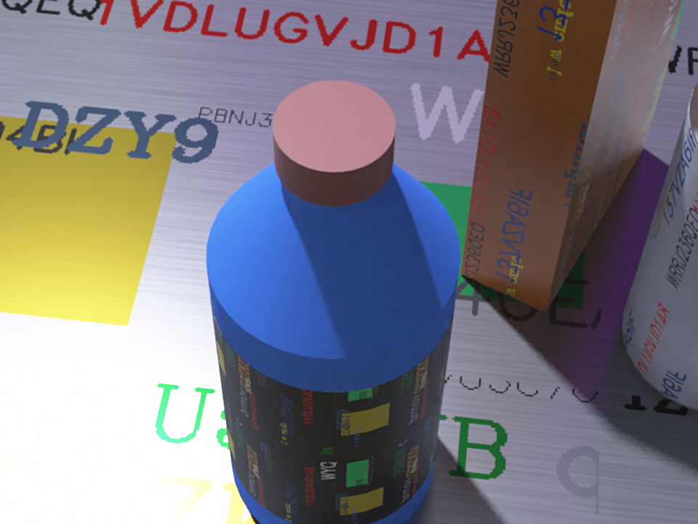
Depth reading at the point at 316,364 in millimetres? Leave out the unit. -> 351
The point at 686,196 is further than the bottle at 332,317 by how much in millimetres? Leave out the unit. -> 64
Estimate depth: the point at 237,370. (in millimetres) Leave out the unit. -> 376
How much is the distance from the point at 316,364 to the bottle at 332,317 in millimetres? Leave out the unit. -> 15
